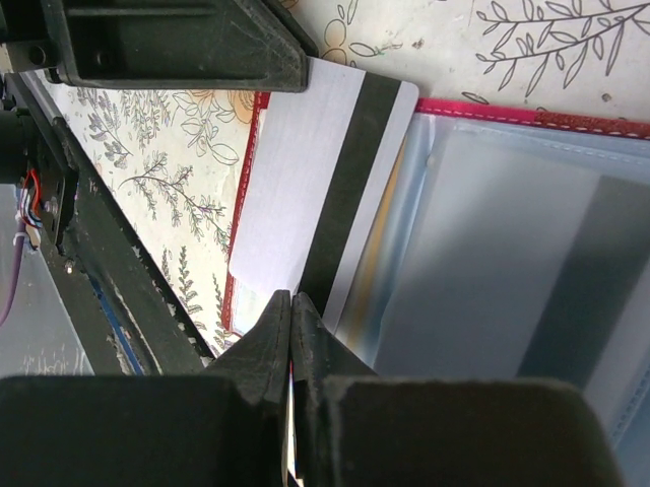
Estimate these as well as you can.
### What depth would a depth sensor at the camera report for pixel 432,150? Roughly is fine.
118 mm

### What's the range from the camera to pixel 189,370? Roughly is fine.
224 mm

### Please tell me whether pixel 492,126 or pixel 75,268 is farther from the camera.
pixel 75,268

### depth of pixel 170,274
Roughly is fine.
230 mm

